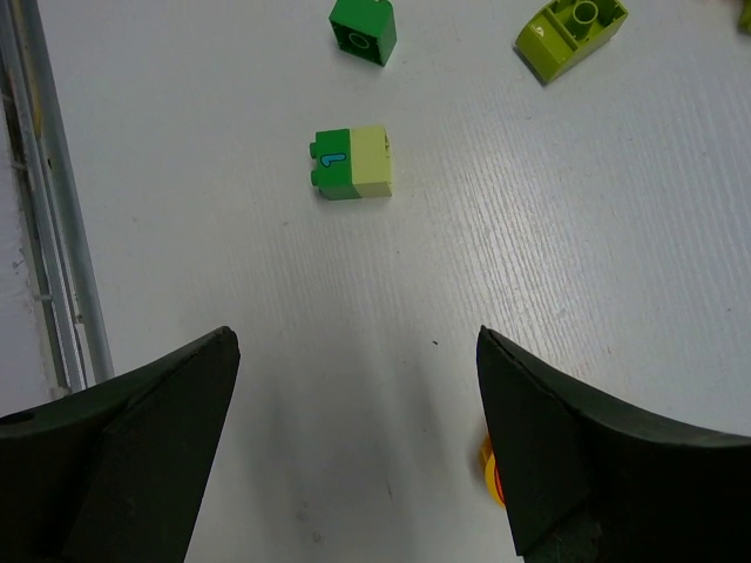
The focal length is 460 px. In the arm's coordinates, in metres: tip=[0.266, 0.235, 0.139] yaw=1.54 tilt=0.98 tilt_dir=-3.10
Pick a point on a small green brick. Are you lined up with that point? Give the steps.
Small green brick: pixel (364, 24)
Where the gripper would land if lowered vertically: (386, 335)
Offset right in the picture ~ -0.011 m
Offset up in the picture ~ 0.173 m
Picture right, in the arm's axes = (cos(yaw), sin(yaw)) = (cos(1.54), sin(1.54)) = (0.031, 1.000)
Picture up, in the arm's axes = (-sin(yaw), cos(yaw)) = (-1.000, 0.031)
Move = offset right * picture right + offset up * picture up = -0.011 * (0.031, 1.000) + 0.173 * (-1.000, 0.031) = (-0.173, -0.006) m
Goal = tip + move = (0.266, 0.235) + (-0.173, -0.006) = (0.093, 0.229) m
Length of the move = sqrt((-0.173)**2 + (-0.006)**2) = 0.173 m
Lined up (within 0.02 m)? 0.173 >= 0.02, so no
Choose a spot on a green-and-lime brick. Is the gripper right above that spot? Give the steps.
Green-and-lime brick: pixel (353, 157)
Where the gripper would land if lowered vertically: (386, 335)
Offset right in the picture ~ -0.016 m
Offset up in the picture ~ 0.097 m
Picture right, in the arm's axes = (cos(yaw), sin(yaw)) = (cos(1.54), sin(1.54)) = (0.031, 1.000)
Picture up, in the arm's axes = (-sin(yaw), cos(yaw)) = (-1.000, 0.031)
Move = offset right * picture right + offset up * picture up = -0.016 * (0.031, 1.000) + 0.097 * (-1.000, 0.031) = (-0.097, -0.013) m
Goal = tip + move = (0.266, 0.235) + (-0.097, -0.013) = (0.169, 0.222) m
Length of the move = sqrt((-0.097)**2 + (-0.013)**2) = 0.098 m
Lined up (within 0.02 m)? 0.098 >= 0.02, so no
